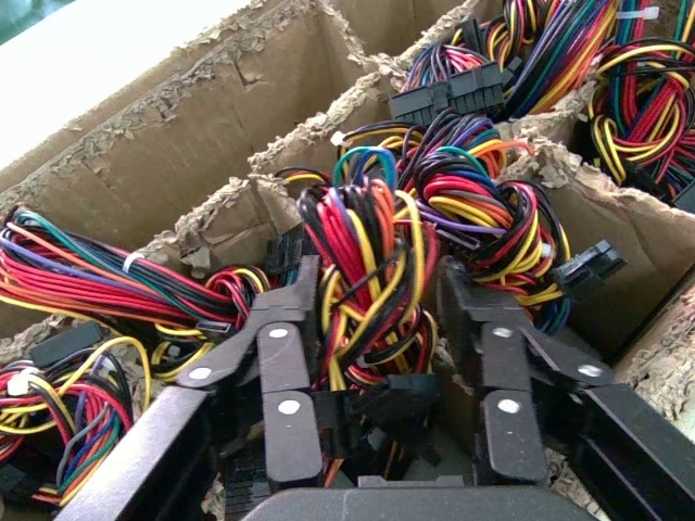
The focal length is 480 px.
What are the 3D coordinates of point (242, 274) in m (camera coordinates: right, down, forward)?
(-0.047, 0.006, 0.212)

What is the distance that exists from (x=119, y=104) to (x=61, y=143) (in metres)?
0.03

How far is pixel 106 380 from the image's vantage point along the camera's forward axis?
17.0 centimetres

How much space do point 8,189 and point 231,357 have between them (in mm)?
193

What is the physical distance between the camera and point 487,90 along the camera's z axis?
214 mm

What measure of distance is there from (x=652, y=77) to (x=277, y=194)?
0.18m

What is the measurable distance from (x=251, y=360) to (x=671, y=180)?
0.721ft

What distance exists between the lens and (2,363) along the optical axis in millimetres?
192

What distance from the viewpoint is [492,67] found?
21.4 cm

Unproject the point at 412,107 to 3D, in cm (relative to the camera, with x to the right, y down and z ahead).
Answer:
(3.1, -7.3, 22.7)

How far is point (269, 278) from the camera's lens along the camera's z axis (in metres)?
0.23

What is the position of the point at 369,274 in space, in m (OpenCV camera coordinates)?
(0.006, 0.004, 0.136)

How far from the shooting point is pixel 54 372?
17.2cm

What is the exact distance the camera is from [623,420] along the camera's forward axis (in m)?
0.09

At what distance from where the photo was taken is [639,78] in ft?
0.70

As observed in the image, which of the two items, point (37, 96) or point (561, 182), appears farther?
point (37, 96)

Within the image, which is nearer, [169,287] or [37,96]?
[169,287]

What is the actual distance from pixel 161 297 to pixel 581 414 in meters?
0.16

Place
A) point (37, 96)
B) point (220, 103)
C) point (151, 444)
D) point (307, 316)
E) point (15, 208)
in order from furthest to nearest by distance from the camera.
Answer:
point (37, 96)
point (220, 103)
point (15, 208)
point (307, 316)
point (151, 444)

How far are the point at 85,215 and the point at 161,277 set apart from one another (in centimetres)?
9.1

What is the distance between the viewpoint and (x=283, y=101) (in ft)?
0.99

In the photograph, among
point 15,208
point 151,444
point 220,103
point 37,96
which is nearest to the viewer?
point 151,444
